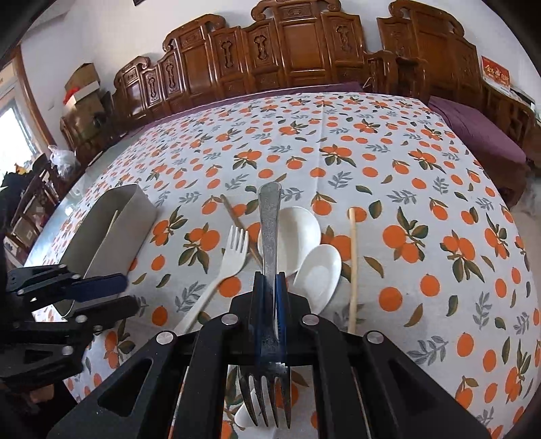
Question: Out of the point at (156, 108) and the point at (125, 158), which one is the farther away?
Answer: the point at (156, 108)

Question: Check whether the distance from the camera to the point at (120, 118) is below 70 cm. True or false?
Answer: false

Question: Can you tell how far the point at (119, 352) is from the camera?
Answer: 14.8 cm

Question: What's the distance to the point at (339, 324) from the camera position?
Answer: 13.9 cm

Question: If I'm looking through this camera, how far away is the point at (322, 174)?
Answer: 25.2 cm

